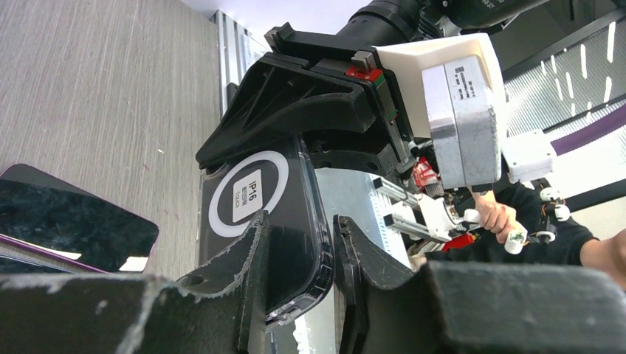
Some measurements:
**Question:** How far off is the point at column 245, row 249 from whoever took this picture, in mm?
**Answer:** 95 mm

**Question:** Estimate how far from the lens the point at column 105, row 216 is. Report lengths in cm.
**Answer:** 32.7 cm

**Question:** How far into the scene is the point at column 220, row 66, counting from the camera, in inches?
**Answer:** 24.0 in

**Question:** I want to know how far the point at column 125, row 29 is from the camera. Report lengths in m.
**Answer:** 0.468 m

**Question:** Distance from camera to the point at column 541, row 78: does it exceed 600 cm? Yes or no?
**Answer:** No

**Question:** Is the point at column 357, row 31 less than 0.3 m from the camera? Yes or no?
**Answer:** Yes

